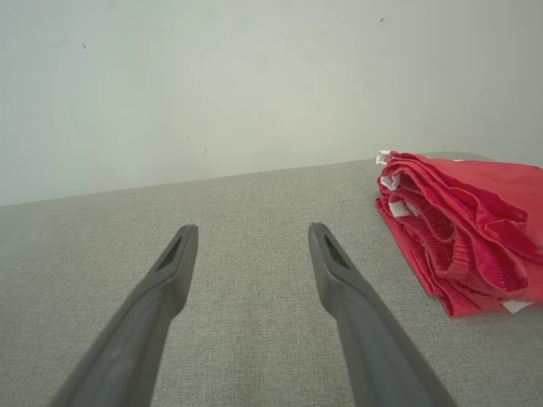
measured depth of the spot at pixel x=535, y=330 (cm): 18.1
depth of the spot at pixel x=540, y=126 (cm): 61.4
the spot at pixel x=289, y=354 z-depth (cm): 18.6
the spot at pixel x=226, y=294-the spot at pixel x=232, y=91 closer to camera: spot at pixel x=226, y=294
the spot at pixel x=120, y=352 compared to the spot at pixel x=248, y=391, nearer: spot at pixel x=120, y=352
